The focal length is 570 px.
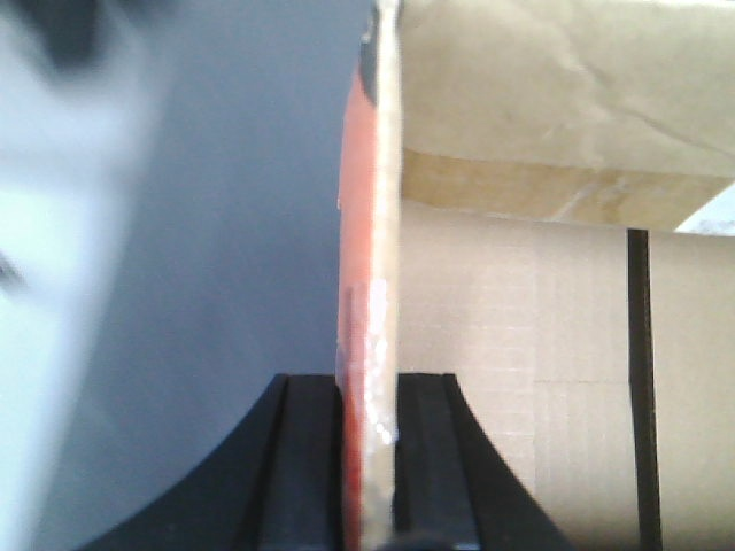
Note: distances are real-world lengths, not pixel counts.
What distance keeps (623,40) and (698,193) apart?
3.56 inches

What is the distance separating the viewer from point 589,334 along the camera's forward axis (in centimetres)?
27.2

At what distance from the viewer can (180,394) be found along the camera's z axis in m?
0.394

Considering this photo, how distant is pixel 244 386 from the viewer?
1.288 ft

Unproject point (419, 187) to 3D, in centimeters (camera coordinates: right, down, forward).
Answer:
(2.6, -2.5, 22.5)

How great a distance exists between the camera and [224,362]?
401 millimetres

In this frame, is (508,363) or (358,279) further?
(508,363)

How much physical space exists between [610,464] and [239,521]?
0.244 metres

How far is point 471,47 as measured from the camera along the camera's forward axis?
0.476 feet

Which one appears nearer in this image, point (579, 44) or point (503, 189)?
point (579, 44)

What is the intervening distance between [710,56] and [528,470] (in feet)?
0.619

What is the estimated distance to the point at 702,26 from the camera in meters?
0.135

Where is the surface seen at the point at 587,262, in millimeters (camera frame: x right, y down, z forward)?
(113, 6, 276)

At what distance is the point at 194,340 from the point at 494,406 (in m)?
0.232

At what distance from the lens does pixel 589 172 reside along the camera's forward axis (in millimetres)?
196

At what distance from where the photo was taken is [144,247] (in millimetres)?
443

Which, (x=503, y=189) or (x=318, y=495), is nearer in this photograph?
(x=318, y=495)
